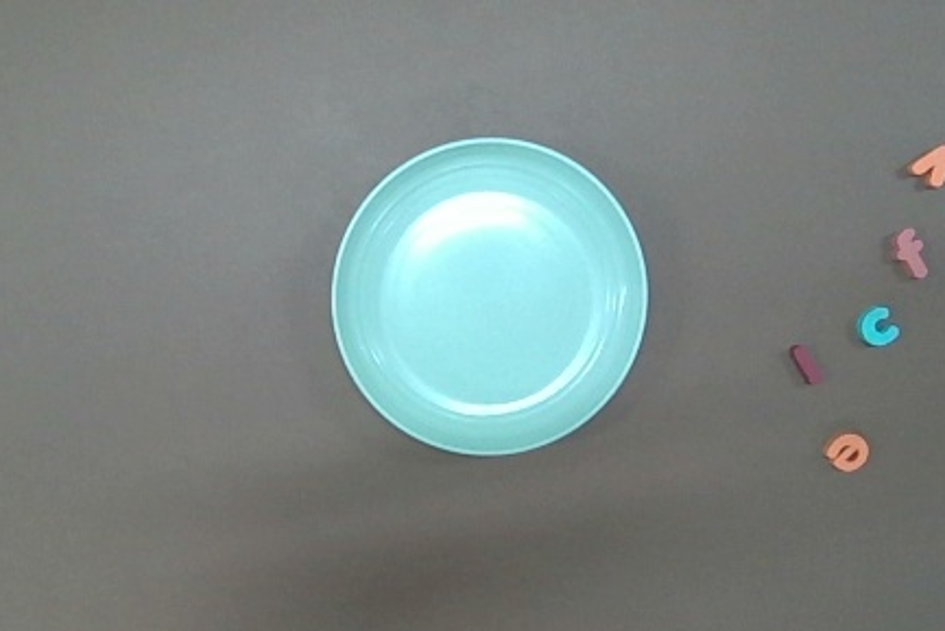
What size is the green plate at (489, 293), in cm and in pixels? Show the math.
True size: about 19.8 cm
Edge pixels: (489, 138), (489, 455)
Size in the image = 455 - 138 = 317 px
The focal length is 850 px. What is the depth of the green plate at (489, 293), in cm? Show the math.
Distance from the camera = focal length * true size / size in the image = 850 * 19.8 / 317 = 53.1 cm
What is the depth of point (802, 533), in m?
0.570
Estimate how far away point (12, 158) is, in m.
0.546
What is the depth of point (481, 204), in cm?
53.7
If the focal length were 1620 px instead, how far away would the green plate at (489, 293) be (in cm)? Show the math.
Distance from the camera = focal length * true size / size in the image = 1620 * 19.8 / 317 = 101.2 cm
